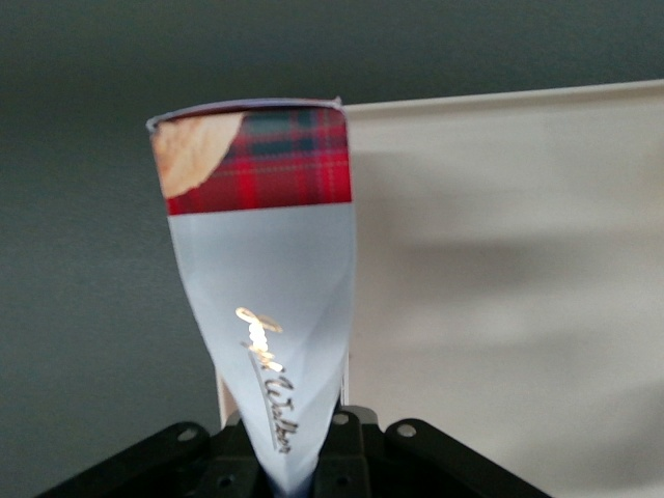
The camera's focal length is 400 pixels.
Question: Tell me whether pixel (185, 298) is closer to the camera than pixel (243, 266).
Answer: No.

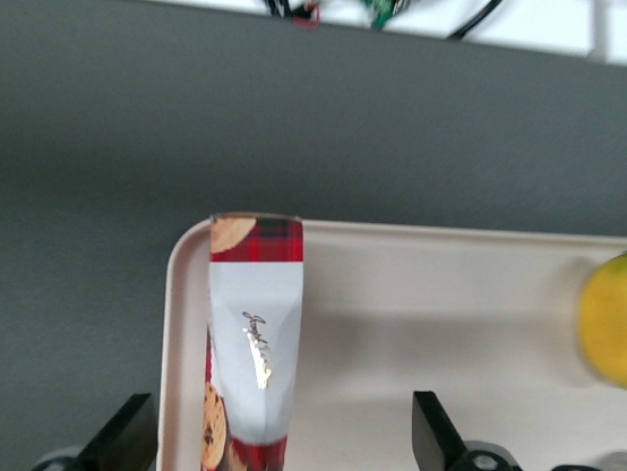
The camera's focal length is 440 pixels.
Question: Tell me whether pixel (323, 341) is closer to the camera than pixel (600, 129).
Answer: Yes.

